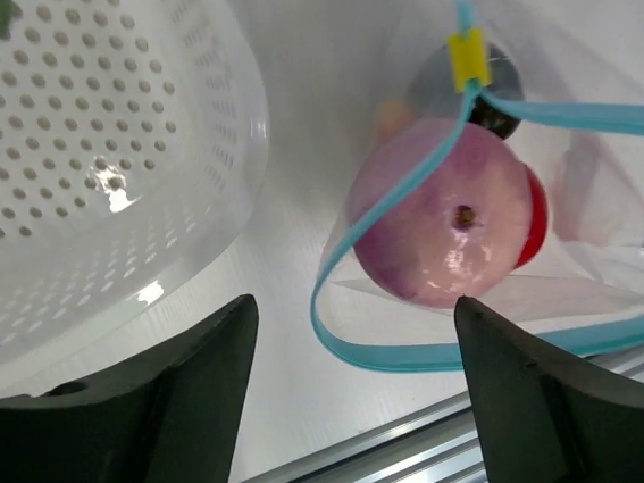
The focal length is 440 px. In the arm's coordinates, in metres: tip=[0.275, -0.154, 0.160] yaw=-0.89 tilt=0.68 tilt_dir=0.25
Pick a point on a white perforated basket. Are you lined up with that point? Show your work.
White perforated basket: pixel (125, 167)
Going straight down, the gripper lands at: (289, 223)
Gap right in the image ≈ -0.091 m
Gap up in the image ≈ 0.037 m
Image right, in the arm's axes = (cos(yaw), sin(yaw)) = (cos(-0.89), sin(-0.89)) = (0.629, -0.777)
Image up, in the arm's axes = (-sin(yaw), cos(yaw)) = (0.777, 0.629)
Move = gap right × image right + gap up × image up = -0.091 × (0.629, -0.777) + 0.037 × (0.777, 0.629) = (-0.028, 0.094) m
Target = tip + move = (0.275, -0.154) + (-0.028, 0.094) = (0.247, -0.060) m
Length of the move = √((-0.028)² + 0.094²) = 0.098 m
Lined up (within 0.02 m)? 0.098 ≥ 0.02, so no
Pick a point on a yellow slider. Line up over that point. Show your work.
Yellow slider: pixel (468, 59)
Going straight down, the gripper lands at: (289, 223)
Gap right in the image ≈ 0.020 m
Gap up in the image ≈ 0.076 m
Image right, in the arm's axes = (cos(yaw), sin(yaw)) = (cos(-0.89), sin(-0.89)) = (0.629, -0.777)
Image up, in the arm's axes = (-sin(yaw), cos(yaw)) = (0.777, 0.629)
Move = gap right × image right + gap up × image up = 0.020 × (0.629, -0.777) + 0.076 × (0.777, 0.629) = (0.072, 0.032) m
Target = tip + move = (0.275, -0.154) + (0.072, 0.032) = (0.347, -0.122) m
Length of the move = √(0.072² + 0.032²) = 0.079 m
Lined up before moving (within 0.02 m)? 0.079 ≥ 0.02, so no
